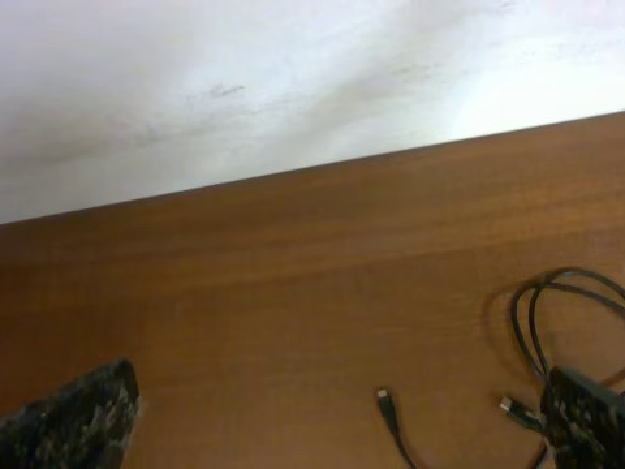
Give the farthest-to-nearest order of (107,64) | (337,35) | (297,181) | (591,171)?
1. (297,181)
2. (591,171)
3. (107,64)
4. (337,35)

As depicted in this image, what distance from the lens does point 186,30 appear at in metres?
0.374

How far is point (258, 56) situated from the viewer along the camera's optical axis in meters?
0.403

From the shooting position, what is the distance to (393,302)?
49.2 centimetres

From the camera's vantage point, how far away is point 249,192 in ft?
1.986

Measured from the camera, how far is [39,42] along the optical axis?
38.3 centimetres

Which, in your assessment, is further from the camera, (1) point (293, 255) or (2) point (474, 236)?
(1) point (293, 255)

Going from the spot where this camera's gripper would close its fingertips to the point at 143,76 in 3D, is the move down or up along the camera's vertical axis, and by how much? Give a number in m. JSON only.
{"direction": "up", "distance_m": 0.187}

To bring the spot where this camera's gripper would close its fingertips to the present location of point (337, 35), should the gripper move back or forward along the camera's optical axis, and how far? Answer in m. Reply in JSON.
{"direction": "forward", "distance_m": 0.287}

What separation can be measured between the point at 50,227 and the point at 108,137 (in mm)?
261

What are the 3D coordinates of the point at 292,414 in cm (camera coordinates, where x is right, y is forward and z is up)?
(-2.2, 47.8, -20.3)

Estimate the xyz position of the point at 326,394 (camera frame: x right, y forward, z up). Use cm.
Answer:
(1.6, 47.6, -18.0)

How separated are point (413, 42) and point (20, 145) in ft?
1.504

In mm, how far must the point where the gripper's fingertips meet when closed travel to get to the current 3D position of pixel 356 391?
401

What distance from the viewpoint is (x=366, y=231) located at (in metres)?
0.535

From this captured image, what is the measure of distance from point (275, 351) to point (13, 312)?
1.335ft

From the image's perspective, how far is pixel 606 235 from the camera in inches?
17.75

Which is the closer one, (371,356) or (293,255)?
(371,356)

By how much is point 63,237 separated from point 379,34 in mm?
554

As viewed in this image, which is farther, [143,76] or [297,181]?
[297,181]

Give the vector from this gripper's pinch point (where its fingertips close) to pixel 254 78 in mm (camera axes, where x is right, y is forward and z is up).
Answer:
(-65, 336, 190)

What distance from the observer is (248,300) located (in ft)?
1.789

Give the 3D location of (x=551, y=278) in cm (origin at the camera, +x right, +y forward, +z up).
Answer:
(26.8, 45.1, -4.9)

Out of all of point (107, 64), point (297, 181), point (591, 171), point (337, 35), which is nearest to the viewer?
point (337, 35)

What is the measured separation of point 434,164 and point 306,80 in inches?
8.18

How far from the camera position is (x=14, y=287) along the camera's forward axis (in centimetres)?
65.9

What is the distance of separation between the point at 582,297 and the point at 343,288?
26.9cm
